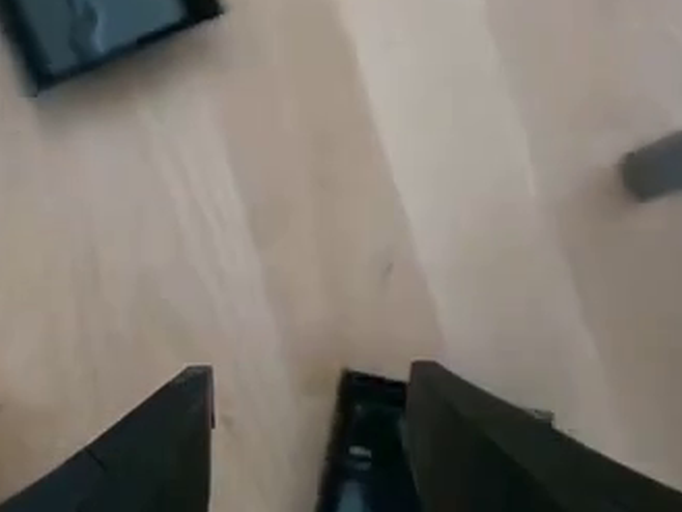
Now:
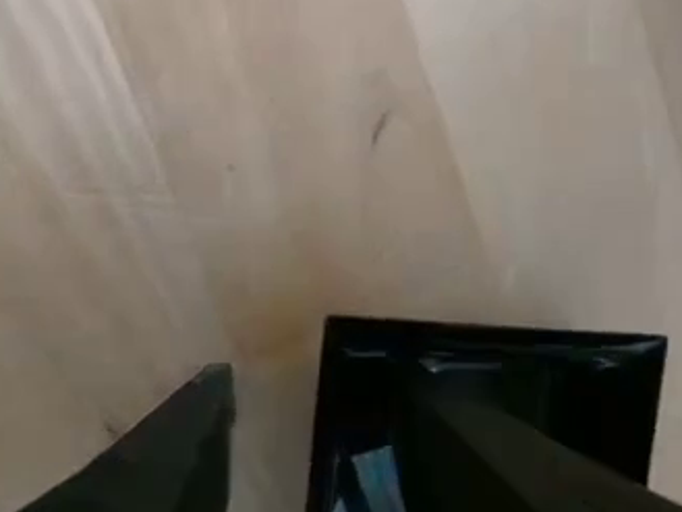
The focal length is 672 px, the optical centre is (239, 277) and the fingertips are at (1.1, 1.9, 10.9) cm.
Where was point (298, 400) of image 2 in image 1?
[325, 421]
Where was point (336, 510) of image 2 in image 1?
[344, 488]
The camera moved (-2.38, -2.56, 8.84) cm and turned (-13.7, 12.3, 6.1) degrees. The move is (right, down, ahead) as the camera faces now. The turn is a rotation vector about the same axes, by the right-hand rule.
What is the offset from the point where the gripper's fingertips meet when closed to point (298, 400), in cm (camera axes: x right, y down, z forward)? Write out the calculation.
Same point in image 1: (325, 421)
Lens distortion: small
Corrected for the turn = (325, 421) rotated by (13.7, -12.3, -6.1) degrees = (185, 255)
Parallax in y = 255 - 400 = -145 px
Pixels from centre = 255 - 277 = -22 px
Depth = (focal length * move down - pixels from centre * move ahead) / parallax = (672 * (-2.56) - (-22) * 8.84) / (-145) = (-1720.32 - (-194.48)) / (-145) = -1525.84 / (-145) = 10.5 cm
Right of the camera = (x - centre x) * depth / focal length = (298 - 239) * 10.5 / 672 = 0.9 cm
Down from the camera = (y - centre y) * depth / focal length = (400 - 277) * 10.5 / 672 = 1.9 cm
Offset = (right, down, depth) - fingertips = (0.9, 1.9, 10.5) - (1.1, 1.9, 10.9) = (-0.2, 0.0, -0.4) cm
Is that point where the fingertips would close? yes
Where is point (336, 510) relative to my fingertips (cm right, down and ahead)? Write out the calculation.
Same point in image 1: (344, 488)
Lens distortion: small
Corrected for the turn = (344, 488) rotated by (13.7, -12.3, -6.1) degrees = (209, 315)
Parallax in y = 315 - 510 = -195 px
Pixels from centre = 315 - 277 = 38 px
Depth = (focal length * move down - pixels from centre * move ahead) / parallax = (672 * (-2.56) - 38 * 8.84) / (-195) = (-1720.32 - 335.92) / (-195) = -2056.24 / (-195) = 10.5 cm
Right of the camera = (x - centre x) * depth / focal length = (336 - 239) * 10.5 / 672 = 1.5 cm
Down from the camera = (y - centre y) * depth / focal length = (510 - 277) * 10.5 / 672 = 3.6 cm
Offset = (right, down, depth) - fingertips = (1.5, 3.6, 10.5) - (1.1, 1.9, 10.9) = (0.4, 1.7, -0.4) cm
Is that point where the fingertips would close? maybe
